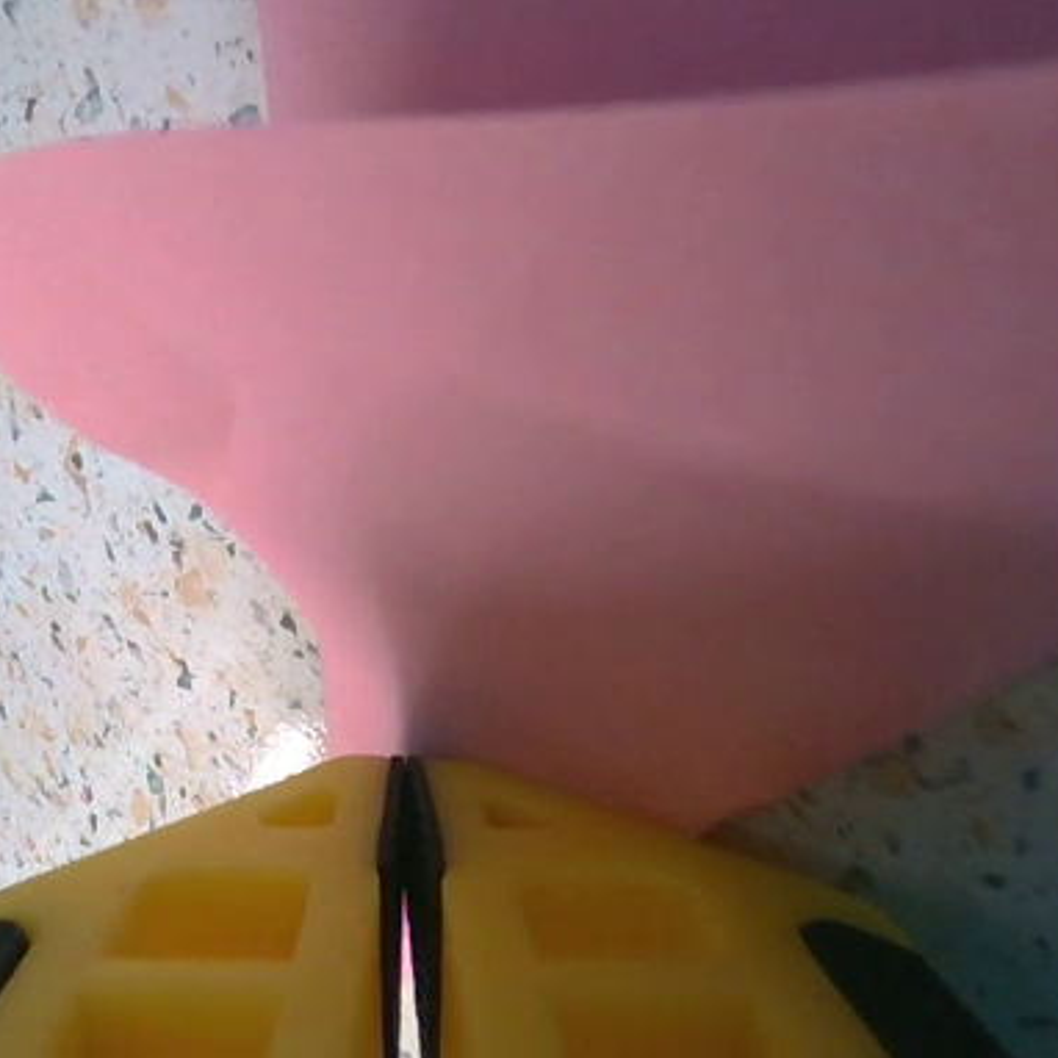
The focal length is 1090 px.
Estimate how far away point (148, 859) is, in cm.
7.0
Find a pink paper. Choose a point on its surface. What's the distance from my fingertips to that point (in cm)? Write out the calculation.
Where the fingertips would meet: pixel (410, 810), depth ~ 9.3 cm
Pink paper: pixel (677, 444), depth ~ 6.8 cm
Ahead = object depth - fingertip depth = 6.8 - 9.3 = -2.5 cm
Right of the fingertips ~ 1.6 cm
Down from the fingertips ~ -3.2 cm
Total distance = sqrt(ahead**2 + right**2 + down**2) = sqrt((-2.5)**2 + 1.6**2 + (-3.2)**2) = 4.4 cm
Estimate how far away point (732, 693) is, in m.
0.070
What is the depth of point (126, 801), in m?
0.129
